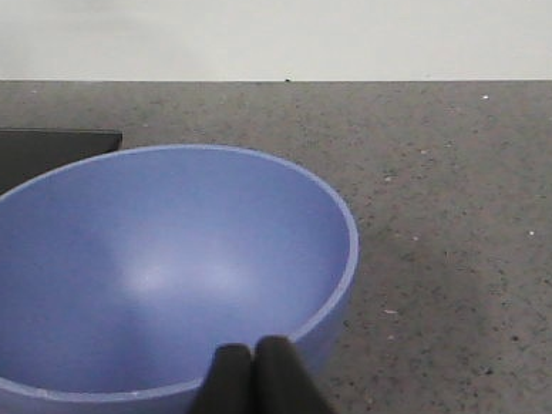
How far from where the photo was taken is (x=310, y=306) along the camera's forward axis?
0.272 metres

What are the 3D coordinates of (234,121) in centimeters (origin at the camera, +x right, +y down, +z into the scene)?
(-2.9, -6.0, 48.6)

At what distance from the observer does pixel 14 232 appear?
285 millimetres

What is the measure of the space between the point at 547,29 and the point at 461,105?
10.0 cm

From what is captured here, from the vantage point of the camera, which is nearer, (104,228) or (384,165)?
(104,228)

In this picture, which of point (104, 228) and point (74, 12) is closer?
point (104, 228)

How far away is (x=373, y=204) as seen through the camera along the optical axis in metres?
0.393

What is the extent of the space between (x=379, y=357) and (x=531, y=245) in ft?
0.370

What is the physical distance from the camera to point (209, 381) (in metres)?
0.097

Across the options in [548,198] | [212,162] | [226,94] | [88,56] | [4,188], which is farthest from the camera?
[88,56]

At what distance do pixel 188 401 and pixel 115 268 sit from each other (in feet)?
0.437

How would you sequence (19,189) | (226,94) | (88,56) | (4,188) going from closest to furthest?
(19,189), (4,188), (226,94), (88,56)

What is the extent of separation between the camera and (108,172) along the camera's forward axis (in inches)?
12.10

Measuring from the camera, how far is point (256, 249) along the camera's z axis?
1.012 ft

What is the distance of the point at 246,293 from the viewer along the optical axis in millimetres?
306

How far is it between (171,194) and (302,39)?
0.888ft

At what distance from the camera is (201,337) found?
29.4 cm

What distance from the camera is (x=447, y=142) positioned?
1.468 feet

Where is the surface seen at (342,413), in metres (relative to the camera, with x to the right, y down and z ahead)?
(0.025, 0.079, 0.269)

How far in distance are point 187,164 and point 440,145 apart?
0.651 feet

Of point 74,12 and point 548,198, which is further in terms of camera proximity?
point 74,12

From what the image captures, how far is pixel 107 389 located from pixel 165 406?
3.46 inches

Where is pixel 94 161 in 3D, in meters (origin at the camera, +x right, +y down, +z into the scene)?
(-0.080, -0.020, 0.304)
